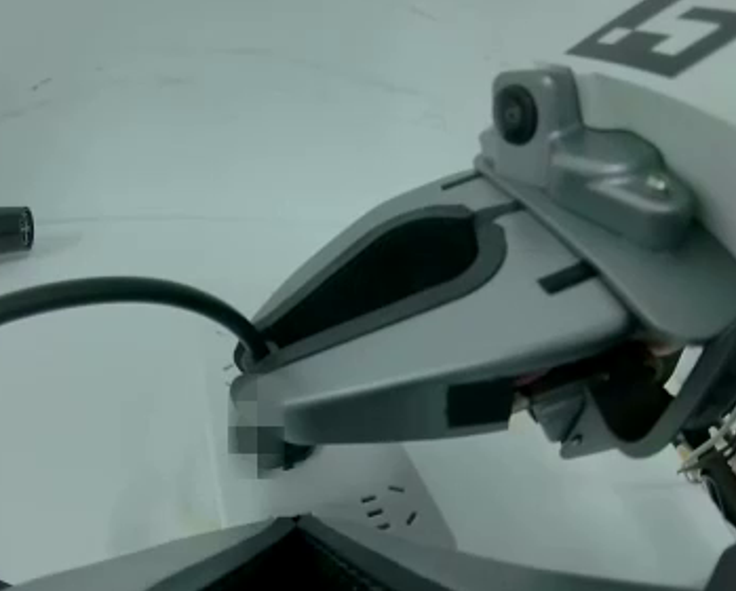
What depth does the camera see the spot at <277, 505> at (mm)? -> 104 millimetres
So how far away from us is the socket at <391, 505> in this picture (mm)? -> 116 millimetres
